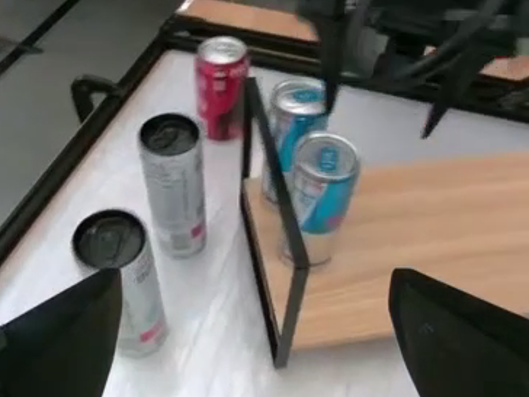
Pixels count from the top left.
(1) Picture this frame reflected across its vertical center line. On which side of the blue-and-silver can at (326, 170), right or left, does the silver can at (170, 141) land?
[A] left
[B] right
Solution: [B]
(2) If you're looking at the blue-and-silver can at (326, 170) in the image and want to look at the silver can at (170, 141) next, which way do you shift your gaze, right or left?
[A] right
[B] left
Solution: [B]
